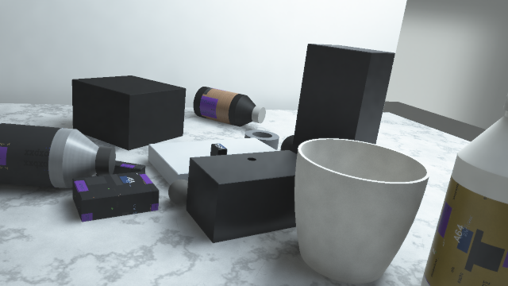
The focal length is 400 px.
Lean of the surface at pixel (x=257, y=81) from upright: 0°
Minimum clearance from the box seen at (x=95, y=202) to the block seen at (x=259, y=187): 27 mm
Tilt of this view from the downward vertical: 73°
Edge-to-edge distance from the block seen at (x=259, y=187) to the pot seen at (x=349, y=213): 8 mm
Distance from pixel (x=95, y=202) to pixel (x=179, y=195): 78 mm
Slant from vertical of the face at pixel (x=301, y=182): 4°
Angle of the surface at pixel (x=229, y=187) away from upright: 0°
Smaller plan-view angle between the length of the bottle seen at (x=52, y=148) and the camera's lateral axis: 5°
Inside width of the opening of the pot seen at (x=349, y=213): 99 mm
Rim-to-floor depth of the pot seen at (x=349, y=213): 90 mm
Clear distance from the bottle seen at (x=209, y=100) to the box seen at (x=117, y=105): 98 mm
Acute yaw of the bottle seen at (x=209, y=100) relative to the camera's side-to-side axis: 28°
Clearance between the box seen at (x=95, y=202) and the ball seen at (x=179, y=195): 13 mm
